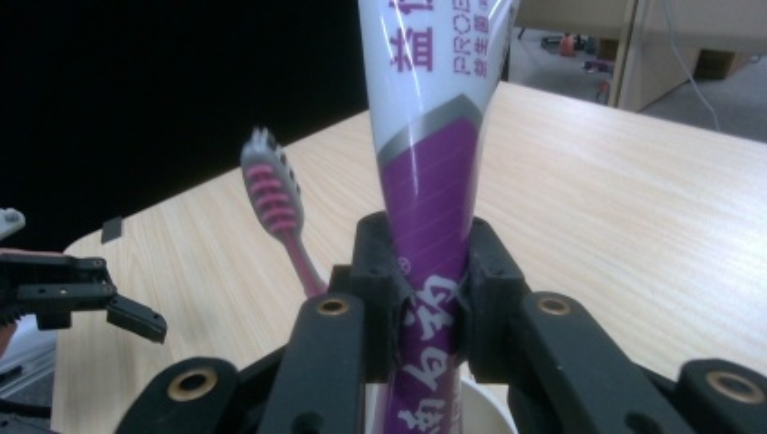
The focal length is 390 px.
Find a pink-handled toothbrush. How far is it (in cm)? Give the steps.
Position in the image: (272, 188)
Endpoints: (260, 222), (301, 206)
Size in the image = √((301 − 260)² + (222 − 206)²) = 44 px
Physical size ≈ 1.2 cm
Distance from the camera = focal length × physical size ÷ size in the image = 390 × 1.2 ÷ 44 = 10.6 cm
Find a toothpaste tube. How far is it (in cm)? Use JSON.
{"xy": [424, 169], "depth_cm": 7.8}
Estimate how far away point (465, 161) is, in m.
0.079
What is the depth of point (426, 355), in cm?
8.2
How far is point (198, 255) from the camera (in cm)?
37.5
